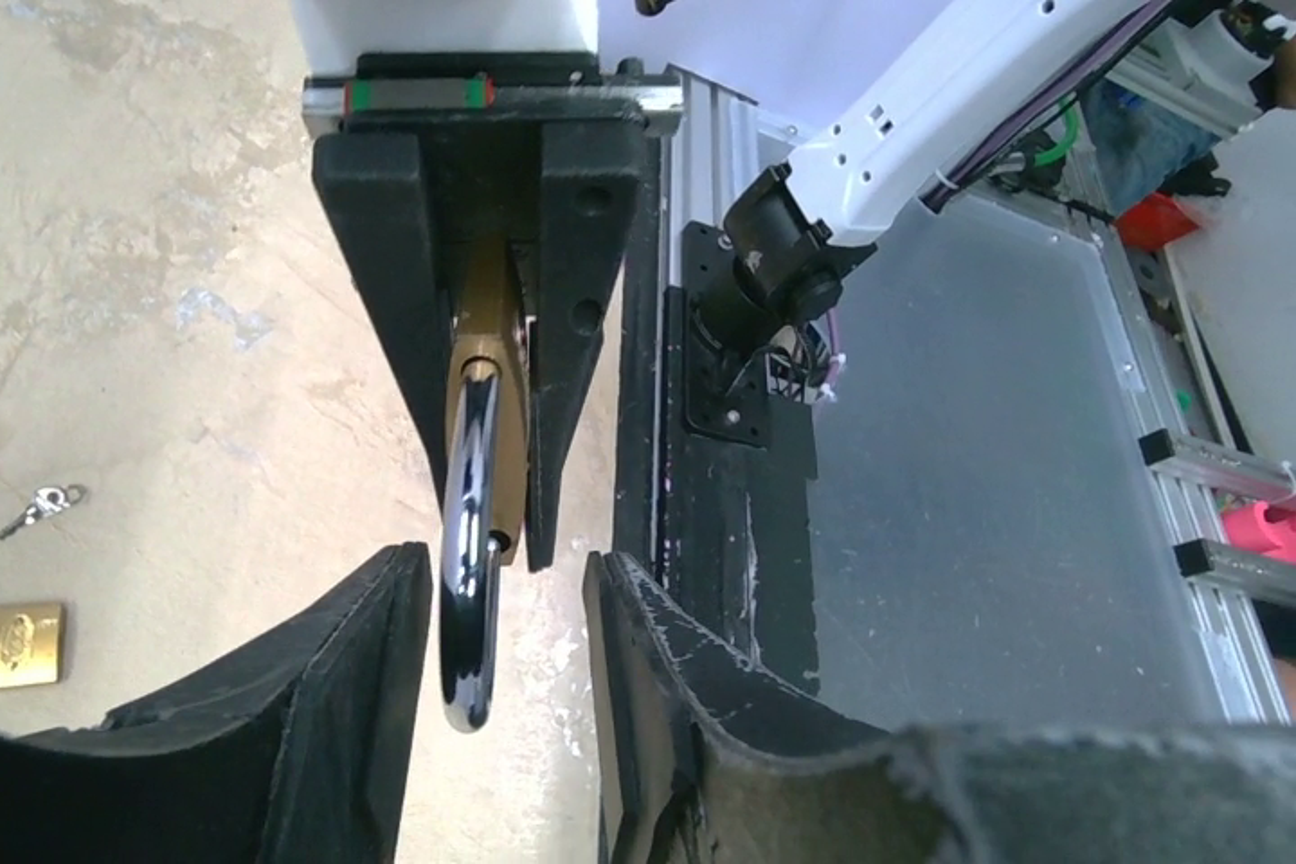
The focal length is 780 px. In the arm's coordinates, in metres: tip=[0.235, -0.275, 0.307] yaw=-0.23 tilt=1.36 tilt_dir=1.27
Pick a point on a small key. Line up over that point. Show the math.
Small key: pixel (56, 499)
Spot straight below the gripper: (508, 563)
Gap right in the image ≈ -0.163 m
Gap up in the image ≈ 0.113 m
Image right, in the arm's axes = (cos(yaw), sin(yaw)) = (cos(-0.23), sin(-0.23)) = (0.974, -0.228)
Image up, in the arm's axes = (-sin(yaw), cos(yaw)) = (0.228, 0.974)
Move = gap right × image right + gap up × image up = -0.163 × (0.974, -0.228) + 0.113 × (0.228, 0.974) = (-0.133, 0.147) m
Target = tip + move = (0.235, -0.275) + (-0.133, 0.147) = (0.102, -0.128) m
Distance to move = √((-0.133)² + 0.147²) = 0.198 m
Lined up already (within 0.02 m)? 0.198 ≥ 0.02, so no
